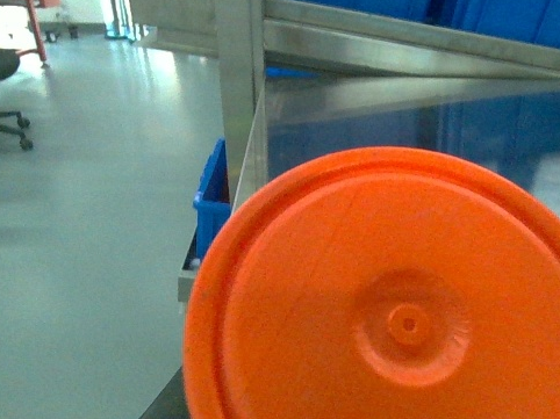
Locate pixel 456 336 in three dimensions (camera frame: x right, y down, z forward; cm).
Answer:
(2.6, 1.8, 6.6)

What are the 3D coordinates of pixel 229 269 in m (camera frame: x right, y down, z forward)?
(-0.007, 0.009, 0.069)

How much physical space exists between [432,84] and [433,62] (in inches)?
1.73

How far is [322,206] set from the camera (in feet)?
0.221

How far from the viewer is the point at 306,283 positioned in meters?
0.068

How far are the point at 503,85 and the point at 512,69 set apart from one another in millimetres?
56

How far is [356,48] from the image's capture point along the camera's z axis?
69.0cm

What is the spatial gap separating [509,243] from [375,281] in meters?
0.020

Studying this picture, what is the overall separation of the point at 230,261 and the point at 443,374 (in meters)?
0.035

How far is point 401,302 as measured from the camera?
0.067 metres

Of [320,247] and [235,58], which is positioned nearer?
[320,247]

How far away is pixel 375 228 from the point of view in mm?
66

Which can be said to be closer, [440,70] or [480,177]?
[480,177]

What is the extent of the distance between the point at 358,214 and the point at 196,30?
71.0cm

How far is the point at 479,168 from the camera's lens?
6.5 centimetres

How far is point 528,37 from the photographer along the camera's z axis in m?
0.739

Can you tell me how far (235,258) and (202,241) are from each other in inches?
36.95

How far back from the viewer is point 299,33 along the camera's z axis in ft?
2.226

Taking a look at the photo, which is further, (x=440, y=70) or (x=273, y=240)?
(x=440, y=70)

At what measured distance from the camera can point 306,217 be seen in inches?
2.66

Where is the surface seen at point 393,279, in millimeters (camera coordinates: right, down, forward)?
(16, 10, 67)
